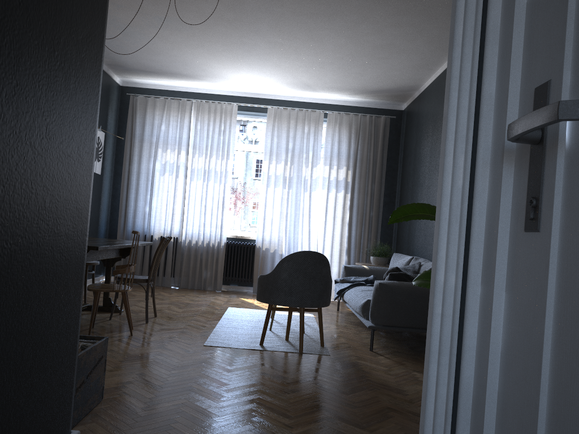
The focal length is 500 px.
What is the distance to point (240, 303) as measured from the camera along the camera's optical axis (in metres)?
6.31

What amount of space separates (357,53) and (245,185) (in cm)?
292

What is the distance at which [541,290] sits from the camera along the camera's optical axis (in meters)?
0.67

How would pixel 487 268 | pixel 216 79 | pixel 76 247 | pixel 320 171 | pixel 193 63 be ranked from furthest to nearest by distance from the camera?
pixel 320 171
pixel 216 79
pixel 193 63
pixel 76 247
pixel 487 268

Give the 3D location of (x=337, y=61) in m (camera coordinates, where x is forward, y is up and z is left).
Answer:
(5.92, 1.93, -0.56)

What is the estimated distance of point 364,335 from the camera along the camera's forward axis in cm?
489

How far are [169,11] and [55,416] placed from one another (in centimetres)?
416

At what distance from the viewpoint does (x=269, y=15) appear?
4.80 meters

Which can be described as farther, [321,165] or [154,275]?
[321,165]

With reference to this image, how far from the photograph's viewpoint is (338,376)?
11.1ft

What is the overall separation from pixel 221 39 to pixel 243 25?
50 centimetres

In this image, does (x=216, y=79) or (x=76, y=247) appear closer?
(x=76, y=247)

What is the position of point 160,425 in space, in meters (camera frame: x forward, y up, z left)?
(2.31, -0.93, 0.59)

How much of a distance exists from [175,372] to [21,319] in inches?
70.0

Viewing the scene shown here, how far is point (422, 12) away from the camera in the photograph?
4487mm

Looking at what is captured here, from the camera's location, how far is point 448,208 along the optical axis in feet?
2.84

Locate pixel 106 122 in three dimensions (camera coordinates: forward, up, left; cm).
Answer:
(708, 145, 259)

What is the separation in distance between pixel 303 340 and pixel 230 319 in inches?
40.7

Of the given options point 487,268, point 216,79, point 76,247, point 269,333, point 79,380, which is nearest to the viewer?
point 487,268

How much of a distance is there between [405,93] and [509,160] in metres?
6.54

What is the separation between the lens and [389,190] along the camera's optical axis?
300 inches

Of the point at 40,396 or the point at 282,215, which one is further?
the point at 282,215

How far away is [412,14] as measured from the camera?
4.55 m
